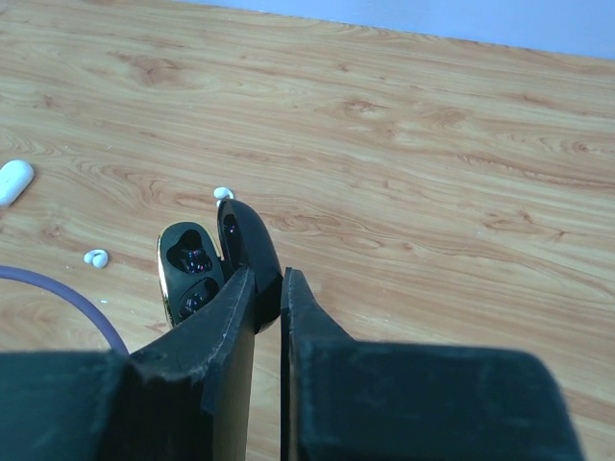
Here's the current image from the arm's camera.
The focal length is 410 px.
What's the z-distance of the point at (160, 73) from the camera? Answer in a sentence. The point at (160, 73) has a depth from the camera of 60.1 cm.
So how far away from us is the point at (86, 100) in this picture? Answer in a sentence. The depth of the point at (86, 100) is 58.7 cm.
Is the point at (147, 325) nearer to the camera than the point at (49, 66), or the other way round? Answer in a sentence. In the comparison between the point at (49, 66) and the point at (147, 325), the closer to the camera is the point at (147, 325).
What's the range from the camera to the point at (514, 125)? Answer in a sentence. The camera sees the point at (514, 125) at a depth of 53.7 cm.
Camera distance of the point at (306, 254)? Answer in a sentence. From the viewpoint of this photo, the point at (306, 254) is 47.7 cm away.
